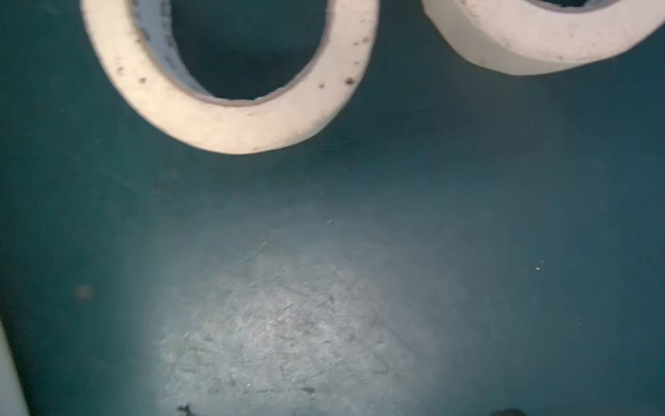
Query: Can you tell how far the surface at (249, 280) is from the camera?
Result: Approx. 20.7 cm.
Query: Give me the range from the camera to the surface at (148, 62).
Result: Approx. 16.0 cm.
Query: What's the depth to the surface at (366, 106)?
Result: Approx. 19.8 cm.
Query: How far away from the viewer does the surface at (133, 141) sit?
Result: Approx. 19.9 cm.
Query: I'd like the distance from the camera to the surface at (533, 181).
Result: Approx. 20.1 cm.
